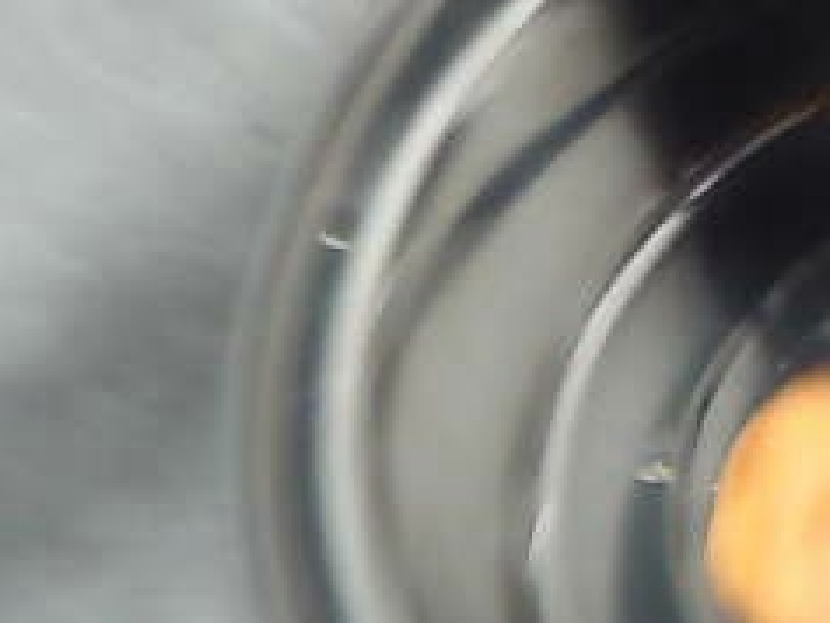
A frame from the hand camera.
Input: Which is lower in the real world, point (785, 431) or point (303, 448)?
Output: Point (785, 431).
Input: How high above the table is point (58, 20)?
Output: 0.0 cm.
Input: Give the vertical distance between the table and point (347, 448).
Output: 12.2 cm.
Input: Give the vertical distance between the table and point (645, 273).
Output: 7.7 cm.
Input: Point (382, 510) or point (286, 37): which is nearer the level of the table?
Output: Point (286, 37).
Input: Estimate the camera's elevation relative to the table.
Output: 35.0 cm.
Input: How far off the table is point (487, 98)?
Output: 12.2 cm.
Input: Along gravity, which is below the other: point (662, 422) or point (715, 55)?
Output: Point (662, 422).
